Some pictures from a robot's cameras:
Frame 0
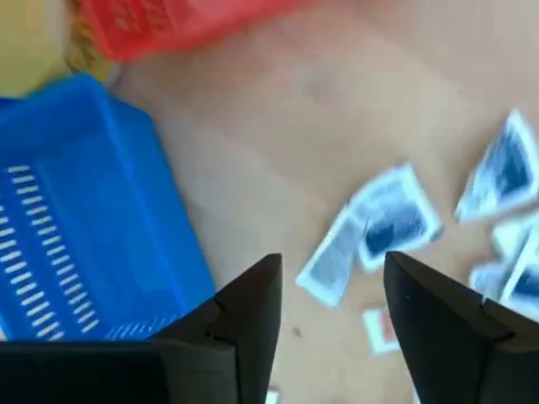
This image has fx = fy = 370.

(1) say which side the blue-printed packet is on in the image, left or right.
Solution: Right
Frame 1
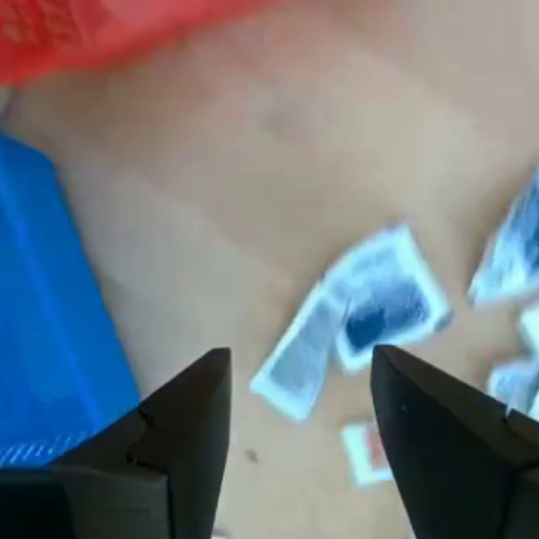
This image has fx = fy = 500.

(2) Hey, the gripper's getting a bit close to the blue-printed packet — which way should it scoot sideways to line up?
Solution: Right
